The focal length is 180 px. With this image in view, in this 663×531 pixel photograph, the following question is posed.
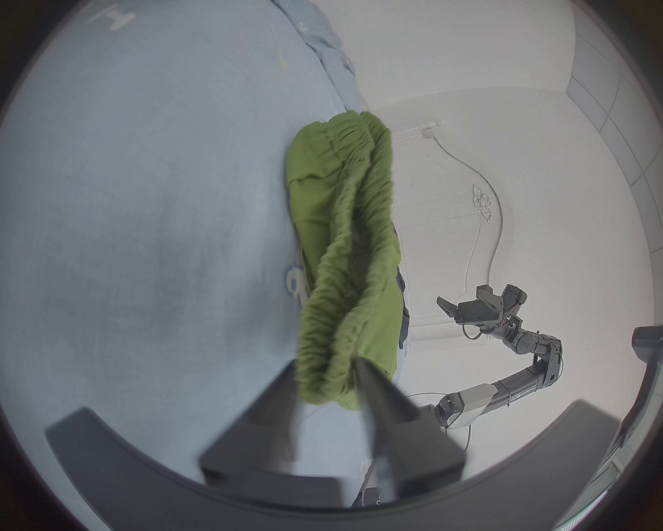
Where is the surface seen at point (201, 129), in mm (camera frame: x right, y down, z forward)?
(-65, -68, 64)

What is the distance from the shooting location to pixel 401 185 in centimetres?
101.2

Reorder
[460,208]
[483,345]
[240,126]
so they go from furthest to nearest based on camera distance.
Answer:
1. [460,208]
2. [483,345]
3. [240,126]

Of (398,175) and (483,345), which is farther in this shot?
(398,175)

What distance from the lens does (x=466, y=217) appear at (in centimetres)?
80.5

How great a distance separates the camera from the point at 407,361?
81.3cm

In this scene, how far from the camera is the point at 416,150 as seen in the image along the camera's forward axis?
3.276ft

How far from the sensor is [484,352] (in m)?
0.645

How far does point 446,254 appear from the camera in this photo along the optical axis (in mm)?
835

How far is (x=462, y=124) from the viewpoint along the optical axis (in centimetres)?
89.0

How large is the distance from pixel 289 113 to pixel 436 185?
1053mm

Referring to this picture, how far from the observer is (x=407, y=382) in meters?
0.787

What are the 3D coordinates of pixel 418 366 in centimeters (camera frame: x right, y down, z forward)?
(44.3, 51.0, 78.2)

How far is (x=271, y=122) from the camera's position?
0.390 feet

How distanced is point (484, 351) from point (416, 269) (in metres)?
0.547

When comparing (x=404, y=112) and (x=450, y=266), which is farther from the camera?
(x=404, y=112)

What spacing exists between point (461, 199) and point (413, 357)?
89.1cm

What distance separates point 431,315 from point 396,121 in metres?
1.497

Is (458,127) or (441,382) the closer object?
(441,382)

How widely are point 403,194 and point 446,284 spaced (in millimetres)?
577

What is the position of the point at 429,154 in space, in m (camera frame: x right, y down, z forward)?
(0.634, -0.716, 0.951)

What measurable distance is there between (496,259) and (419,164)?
2.371 ft

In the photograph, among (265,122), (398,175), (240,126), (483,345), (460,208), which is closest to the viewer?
(240,126)
